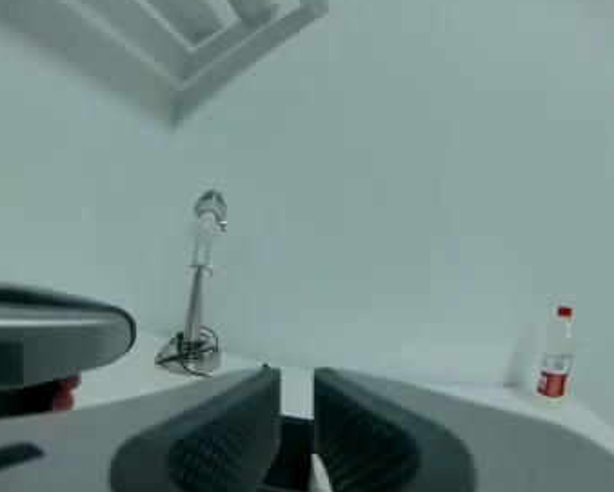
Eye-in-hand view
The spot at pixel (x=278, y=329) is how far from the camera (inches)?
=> 27.6 in.
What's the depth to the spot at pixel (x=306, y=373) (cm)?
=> 64.1 cm.
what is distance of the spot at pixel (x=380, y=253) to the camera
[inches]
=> 26.0 in.
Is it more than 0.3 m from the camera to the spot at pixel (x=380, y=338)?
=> Yes.
